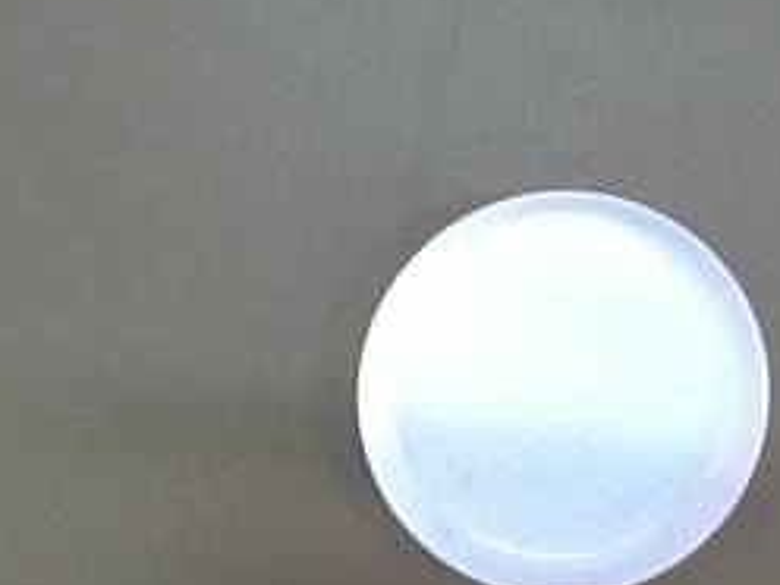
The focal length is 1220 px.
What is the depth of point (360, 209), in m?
0.546
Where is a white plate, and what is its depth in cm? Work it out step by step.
Pixel: (567, 394)
Edge pixels: (360, 394), (768, 394)
Span in the image = 768 - 360 = 408 px
Actual span ≈ 18.3 cm
Distance from the camera = focal length · actual span / span in the image = 1220 · 18.3 / 408 = 54.7 cm
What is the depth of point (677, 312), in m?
0.548
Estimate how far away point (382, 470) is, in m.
0.549
